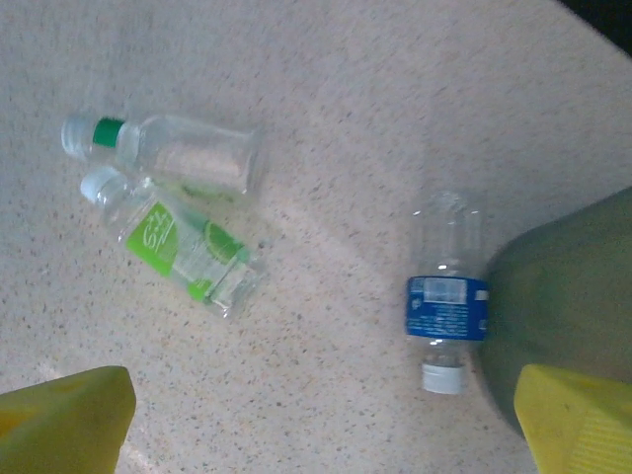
To put the green-label bottle seen at (183, 252) at the image centre by turning the camera, should the camera turn right or left? left
If this photo were flipped top-to-bottom, which side of the green-label bottle seen at (183, 252) would the blue-label bottle seen at (446, 296) be on: right or left? right
The blue-label bottle seen at (446, 296) would fall on which page of a book spread, right or left, if the image is printed as-is? right
